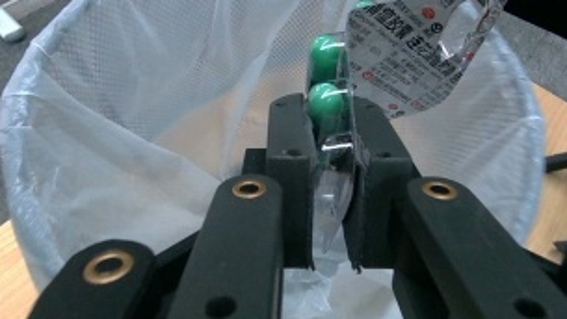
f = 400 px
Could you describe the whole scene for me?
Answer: A black two-fingered gripper holds a clear plastic package with shiny green rounded things and a printed label. Below it is a round mesh bin lined with a translucent white bag. The bin stands on a light wood-coloured surface, with grey flooring visible in the background.
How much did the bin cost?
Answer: Can't tell from the photo.
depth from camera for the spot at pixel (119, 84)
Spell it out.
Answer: twenty-three centimetres
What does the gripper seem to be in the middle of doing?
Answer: It seems to be dropping a piece of plastic packaging into a lined bin.
